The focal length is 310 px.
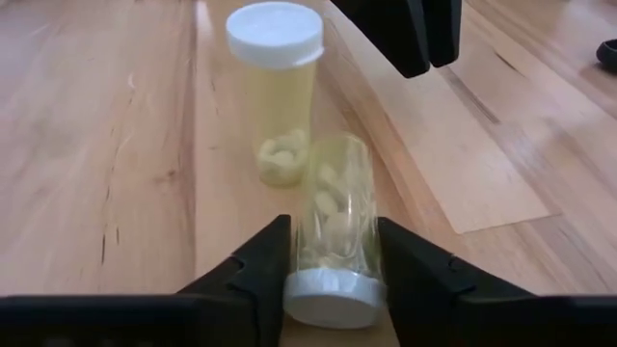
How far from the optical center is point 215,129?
0.402ft

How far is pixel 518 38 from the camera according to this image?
17.5 cm

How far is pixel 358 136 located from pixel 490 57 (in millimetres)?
97

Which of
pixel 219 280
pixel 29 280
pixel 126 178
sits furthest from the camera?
pixel 126 178

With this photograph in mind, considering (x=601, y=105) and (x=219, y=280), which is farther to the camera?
(x=601, y=105)

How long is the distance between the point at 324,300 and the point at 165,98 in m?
0.108

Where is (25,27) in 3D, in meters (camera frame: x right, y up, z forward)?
(-0.148, 0.078, 0.163)

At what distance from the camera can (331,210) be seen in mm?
89

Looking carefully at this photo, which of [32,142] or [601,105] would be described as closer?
[32,142]

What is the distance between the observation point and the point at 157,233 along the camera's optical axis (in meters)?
0.092

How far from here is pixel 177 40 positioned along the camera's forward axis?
160mm

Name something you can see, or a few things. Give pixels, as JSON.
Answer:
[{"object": "upright bottle", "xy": [277, 92]}]

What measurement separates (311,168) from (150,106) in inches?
2.97

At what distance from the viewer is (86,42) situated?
157 mm

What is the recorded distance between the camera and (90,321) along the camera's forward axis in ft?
0.115

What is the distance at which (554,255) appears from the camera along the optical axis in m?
0.095

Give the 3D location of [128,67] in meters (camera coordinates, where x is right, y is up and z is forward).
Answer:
(-0.083, 0.050, 0.145)

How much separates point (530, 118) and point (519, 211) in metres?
0.054
